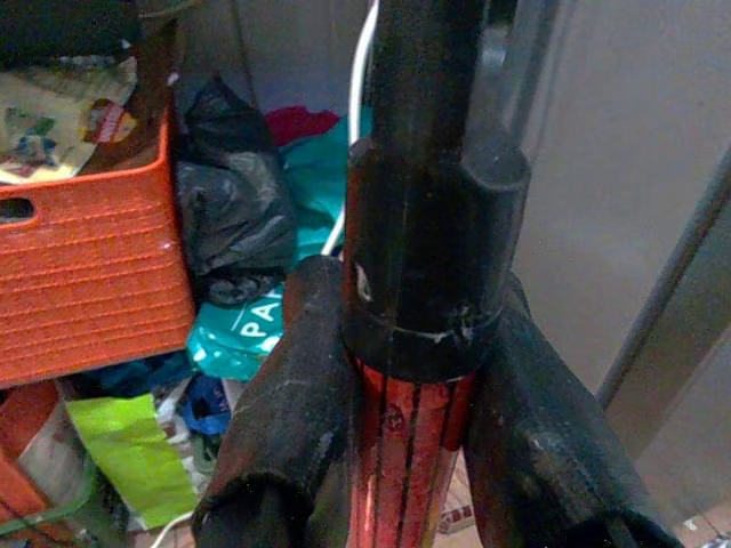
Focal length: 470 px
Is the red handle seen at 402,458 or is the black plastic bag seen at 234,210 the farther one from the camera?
The black plastic bag
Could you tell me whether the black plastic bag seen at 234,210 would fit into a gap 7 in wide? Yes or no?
Yes
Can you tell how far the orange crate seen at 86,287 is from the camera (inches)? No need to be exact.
~15 in
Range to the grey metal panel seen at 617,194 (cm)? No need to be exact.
~39 cm
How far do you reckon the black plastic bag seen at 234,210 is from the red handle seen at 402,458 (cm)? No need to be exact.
~38 cm
